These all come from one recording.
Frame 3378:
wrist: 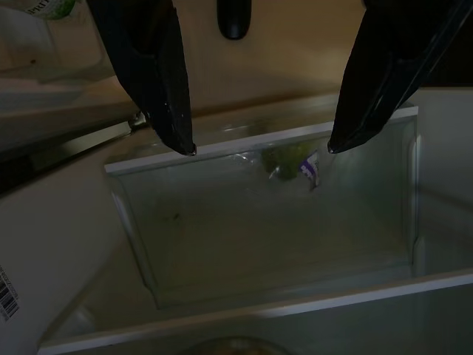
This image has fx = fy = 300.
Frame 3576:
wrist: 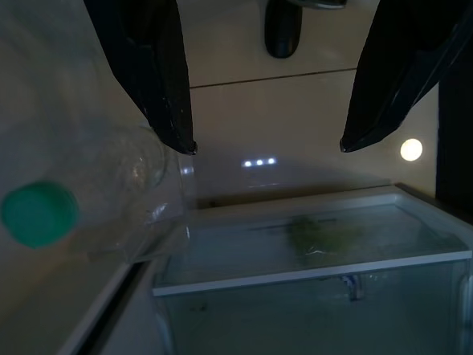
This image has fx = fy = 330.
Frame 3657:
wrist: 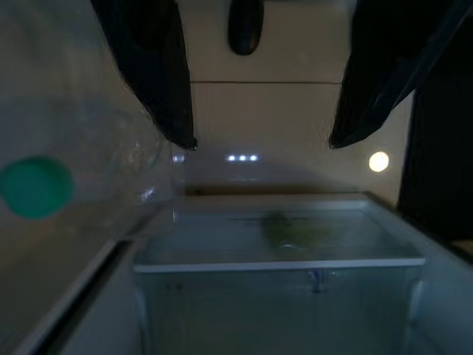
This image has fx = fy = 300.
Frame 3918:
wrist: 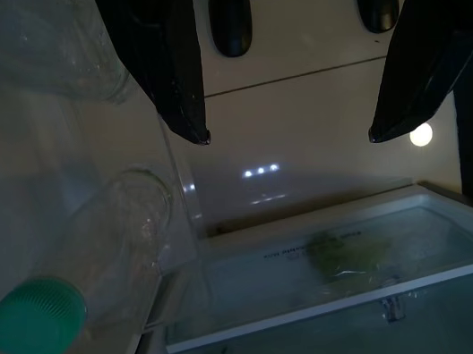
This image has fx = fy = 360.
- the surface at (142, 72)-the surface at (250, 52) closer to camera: The surface at (142, 72).
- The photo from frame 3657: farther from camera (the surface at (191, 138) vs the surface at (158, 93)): The surface at (191, 138).
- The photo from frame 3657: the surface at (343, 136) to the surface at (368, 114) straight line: 1.7 cm.
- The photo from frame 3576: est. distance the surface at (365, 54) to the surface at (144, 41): 6.0 cm.
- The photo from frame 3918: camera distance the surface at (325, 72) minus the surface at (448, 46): 58.8 cm.
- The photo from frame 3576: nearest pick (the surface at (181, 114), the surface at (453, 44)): The surface at (453, 44).
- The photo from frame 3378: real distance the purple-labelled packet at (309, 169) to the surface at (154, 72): 47.8 cm.
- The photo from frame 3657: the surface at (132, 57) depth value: 6.7 cm.
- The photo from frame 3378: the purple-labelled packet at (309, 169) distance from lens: 52.4 cm.
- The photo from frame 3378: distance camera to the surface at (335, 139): 10.4 cm.
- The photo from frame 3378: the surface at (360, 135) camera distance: 9.0 cm.
